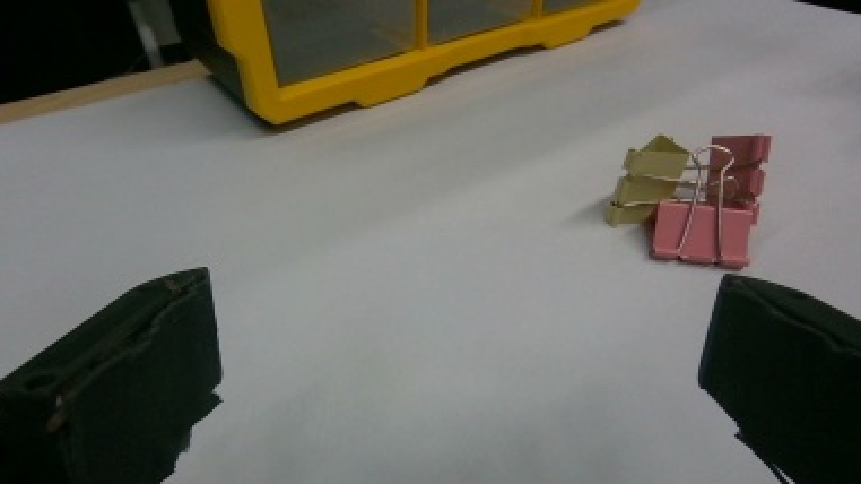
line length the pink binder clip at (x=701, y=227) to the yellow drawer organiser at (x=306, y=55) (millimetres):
254
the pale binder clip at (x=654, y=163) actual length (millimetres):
45
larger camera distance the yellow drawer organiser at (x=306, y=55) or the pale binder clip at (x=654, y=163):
yellow drawer organiser
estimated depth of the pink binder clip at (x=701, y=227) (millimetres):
231
